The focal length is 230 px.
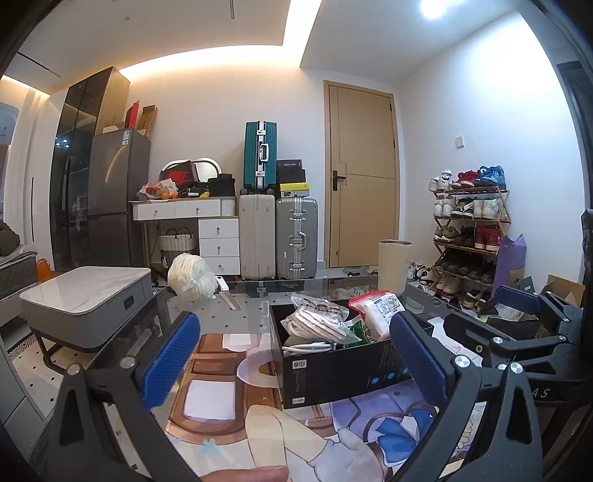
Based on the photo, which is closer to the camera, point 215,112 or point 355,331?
point 355,331

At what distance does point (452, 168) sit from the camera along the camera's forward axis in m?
1.609

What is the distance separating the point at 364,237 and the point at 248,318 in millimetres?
2257

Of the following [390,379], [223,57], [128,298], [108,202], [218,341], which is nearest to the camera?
[390,379]

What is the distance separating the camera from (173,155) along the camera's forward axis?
200.0cm

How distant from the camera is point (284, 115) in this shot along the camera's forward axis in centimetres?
211.2

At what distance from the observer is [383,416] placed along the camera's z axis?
0.558 ft

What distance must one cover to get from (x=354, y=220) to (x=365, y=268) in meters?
0.538

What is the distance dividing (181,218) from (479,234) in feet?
7.392

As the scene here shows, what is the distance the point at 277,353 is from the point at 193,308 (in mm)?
289

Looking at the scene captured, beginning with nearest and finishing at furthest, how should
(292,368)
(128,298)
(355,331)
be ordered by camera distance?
1. (292,368)
2. (355,331)
3. (128,298)

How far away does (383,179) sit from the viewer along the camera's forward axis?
239.2cm

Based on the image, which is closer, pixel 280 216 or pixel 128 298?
pixel 128 298

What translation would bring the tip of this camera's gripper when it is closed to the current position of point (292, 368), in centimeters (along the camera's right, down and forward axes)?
(-0.2, 7.4, 5.3)

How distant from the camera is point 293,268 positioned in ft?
6.154

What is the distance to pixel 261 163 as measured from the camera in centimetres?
175.8

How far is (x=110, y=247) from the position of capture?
155.3cm

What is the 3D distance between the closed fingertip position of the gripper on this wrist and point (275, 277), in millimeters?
1804

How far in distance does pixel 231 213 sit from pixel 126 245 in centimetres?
100.8

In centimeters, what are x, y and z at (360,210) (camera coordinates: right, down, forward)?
(72.0, -39.9, 241.3)

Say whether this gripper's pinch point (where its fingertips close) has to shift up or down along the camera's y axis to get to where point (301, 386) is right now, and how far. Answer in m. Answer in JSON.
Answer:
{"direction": "down", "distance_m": 0.100}

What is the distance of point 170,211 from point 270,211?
0.838 metres

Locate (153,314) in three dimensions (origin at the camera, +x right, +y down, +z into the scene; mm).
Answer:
(-287, 140, 386)

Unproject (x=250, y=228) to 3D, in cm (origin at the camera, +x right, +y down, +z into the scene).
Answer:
(-35.2, -14.3, 179.7)

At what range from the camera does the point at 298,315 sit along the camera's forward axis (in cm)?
20.1

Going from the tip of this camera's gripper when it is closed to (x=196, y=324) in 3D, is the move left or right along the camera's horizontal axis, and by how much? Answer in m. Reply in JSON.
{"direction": "left", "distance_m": 0.048}

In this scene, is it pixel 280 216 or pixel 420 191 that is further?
pixel 420 191
